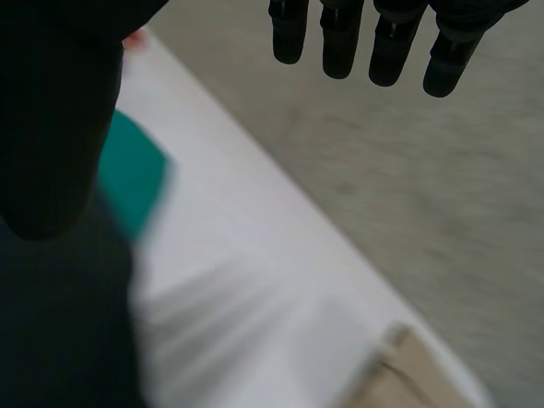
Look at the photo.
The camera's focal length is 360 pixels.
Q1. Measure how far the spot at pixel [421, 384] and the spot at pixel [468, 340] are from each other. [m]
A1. 0.383 m

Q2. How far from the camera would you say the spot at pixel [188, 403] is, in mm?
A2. Its depth is about 266 mm.

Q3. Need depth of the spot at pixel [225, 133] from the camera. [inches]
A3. Roughly 28.0 in.

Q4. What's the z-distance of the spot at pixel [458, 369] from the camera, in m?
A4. Around 0.625 m.

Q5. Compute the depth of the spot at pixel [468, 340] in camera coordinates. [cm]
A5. Close to 65.2 cm.

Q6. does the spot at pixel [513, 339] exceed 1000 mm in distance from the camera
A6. no

